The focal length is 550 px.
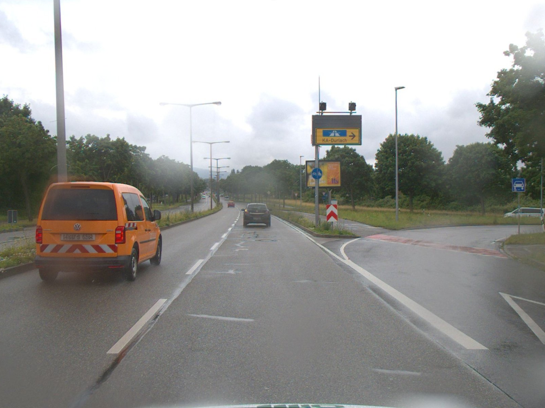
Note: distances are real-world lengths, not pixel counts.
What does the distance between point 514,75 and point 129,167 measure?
53.7 meters

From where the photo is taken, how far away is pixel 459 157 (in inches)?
3127

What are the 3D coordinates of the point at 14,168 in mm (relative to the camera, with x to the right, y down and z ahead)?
(-22217, -2923, 47237)

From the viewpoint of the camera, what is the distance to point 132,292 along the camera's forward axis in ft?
29.8

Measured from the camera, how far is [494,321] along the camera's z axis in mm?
7239

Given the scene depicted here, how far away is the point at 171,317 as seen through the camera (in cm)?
729

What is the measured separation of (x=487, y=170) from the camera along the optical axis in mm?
76480

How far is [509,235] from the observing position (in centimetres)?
2607

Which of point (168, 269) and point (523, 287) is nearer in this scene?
point (523, 287)

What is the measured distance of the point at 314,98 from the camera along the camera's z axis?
93.9ft

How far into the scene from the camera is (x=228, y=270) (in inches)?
482

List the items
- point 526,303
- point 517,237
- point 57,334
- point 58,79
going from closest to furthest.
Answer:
point 57,334
point 526,303
point 58,79
point 517,237

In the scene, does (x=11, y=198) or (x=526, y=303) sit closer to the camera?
(x=526, y=303)

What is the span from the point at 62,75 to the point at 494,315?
13.5 metres

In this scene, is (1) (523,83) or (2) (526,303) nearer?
(2) (526,303)

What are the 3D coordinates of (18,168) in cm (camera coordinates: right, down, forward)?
(-2206, -294, 4771)

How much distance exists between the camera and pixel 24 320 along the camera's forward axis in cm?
700

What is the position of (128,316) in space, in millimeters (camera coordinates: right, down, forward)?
(-1912, 1420, 7289)

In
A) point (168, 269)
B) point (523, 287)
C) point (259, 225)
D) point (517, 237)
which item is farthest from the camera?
point (259, 225)

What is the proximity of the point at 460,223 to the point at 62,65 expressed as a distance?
1230 inches

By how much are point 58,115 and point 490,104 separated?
93.0ft

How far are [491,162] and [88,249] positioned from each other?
252 ft

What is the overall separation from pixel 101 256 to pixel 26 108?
192 feet
